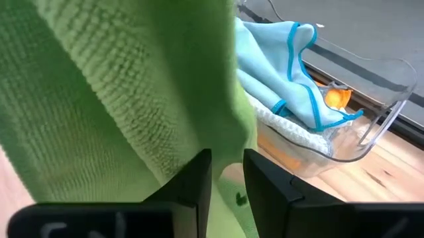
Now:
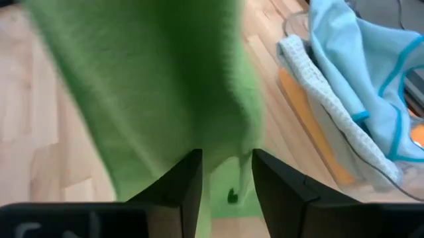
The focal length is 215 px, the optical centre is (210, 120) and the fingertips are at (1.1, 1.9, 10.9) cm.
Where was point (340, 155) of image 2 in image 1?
[279, 144]
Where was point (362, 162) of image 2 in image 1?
[297, 147]
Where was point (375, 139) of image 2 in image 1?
[301, 118]
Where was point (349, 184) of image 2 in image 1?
[299, 166]
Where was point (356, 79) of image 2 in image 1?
[262, 74]
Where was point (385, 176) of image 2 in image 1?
[318, 152]
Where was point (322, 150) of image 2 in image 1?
[264, 146]
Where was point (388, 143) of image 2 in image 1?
[312, 118]
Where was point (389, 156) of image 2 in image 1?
[317, 129]
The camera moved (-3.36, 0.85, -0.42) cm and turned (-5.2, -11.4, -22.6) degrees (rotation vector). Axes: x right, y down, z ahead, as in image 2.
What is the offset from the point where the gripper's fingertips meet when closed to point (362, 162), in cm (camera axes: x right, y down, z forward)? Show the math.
In image 1: (297, 147)
Lens distortion: small
Corrected for the turn = (297, 147) rotated by (5.2, 11.4, 22.6) degrees = (333, 172)
Parallax in x = 333 - 362 = -29 px
Pixels from centre = 333 - 210 = 123 px
Depth = (focal length · move right - pixels from centre · move ahead) / parallax = (215 · (-3.36) - 123 · (-0.42)) / (-29) = (-722.4 - (-51.66)) / (-29) = -670.74 / (-29) = 23.1 cm
Right of the camera ≈ 16.5 cm
Down from the camera ≈ 4.6 cm
From the fingertips = (right, down, depth) - fingertips = (16.5, 4.6, 23.1) - (1.1, 1.9, 10.9) = (15.4, 2.7, 12.2) cm
Would closing now pinch that exact spot? no
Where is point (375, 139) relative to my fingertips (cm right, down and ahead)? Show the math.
In image 1: (301, 118)
Lens distortion: small, but there's too little parallax to triangulate reliably
Depth ≈ 26.7 cm
Right of the camera ≈ 20.8 cm
Down from the camera ≈ 2.4 cm
From the fingertips = (right, down, depth) - fingertips = (20.8, 2.4, 26.7) - (1.1, 1.9, 10.9) = (19.7, 0.5, 15.8) cm
Would closing now pinch that exact spot? no
